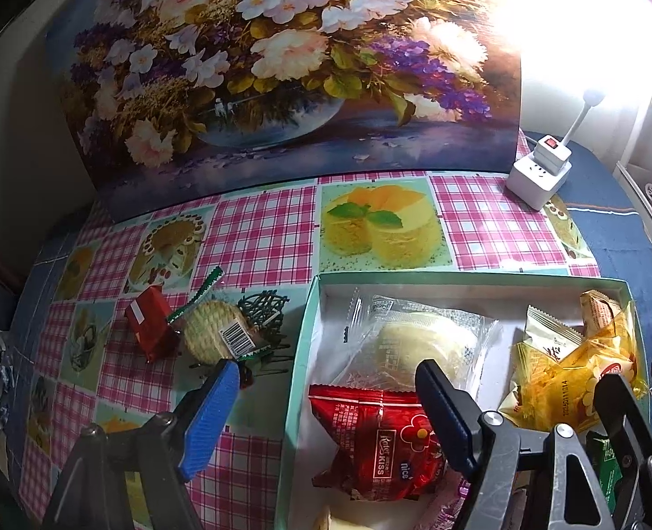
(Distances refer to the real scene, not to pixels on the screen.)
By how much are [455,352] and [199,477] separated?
0.694 ft

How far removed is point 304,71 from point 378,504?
1.212 feet

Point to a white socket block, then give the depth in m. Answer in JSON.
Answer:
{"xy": [538, 174], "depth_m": 0.222}

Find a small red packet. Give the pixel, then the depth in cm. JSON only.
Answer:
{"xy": [147, 328], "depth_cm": 21.2}

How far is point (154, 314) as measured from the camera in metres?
0.218

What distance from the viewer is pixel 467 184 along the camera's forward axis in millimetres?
268

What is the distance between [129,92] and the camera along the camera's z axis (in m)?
0.229

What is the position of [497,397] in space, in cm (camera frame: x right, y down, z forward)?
(12.2, 9.0, 15.1)

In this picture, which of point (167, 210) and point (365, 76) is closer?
point (365, 76)

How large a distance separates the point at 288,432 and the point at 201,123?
0.319 meters

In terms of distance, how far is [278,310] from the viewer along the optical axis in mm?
226

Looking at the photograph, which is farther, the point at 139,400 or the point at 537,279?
the point at 139,400

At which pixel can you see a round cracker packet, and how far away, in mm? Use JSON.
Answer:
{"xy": [214, 337], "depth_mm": 195}

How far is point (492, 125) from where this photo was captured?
238 millimetres

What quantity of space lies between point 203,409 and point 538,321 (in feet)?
0.724

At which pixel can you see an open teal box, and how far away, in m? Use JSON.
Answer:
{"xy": [313, 323], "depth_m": 0.193}

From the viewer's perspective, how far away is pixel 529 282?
171 mm

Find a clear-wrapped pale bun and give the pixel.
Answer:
[408,346]

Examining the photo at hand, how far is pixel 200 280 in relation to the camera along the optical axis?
0.849 ft

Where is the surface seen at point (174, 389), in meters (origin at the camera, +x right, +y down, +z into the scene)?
(-0.136, 0.107, 0.200)

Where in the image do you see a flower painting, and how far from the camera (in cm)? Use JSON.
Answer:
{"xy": [282, 80], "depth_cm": 23.6}

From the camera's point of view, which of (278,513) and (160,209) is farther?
(160,209)

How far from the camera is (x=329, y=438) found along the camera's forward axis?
16.0 centimetres
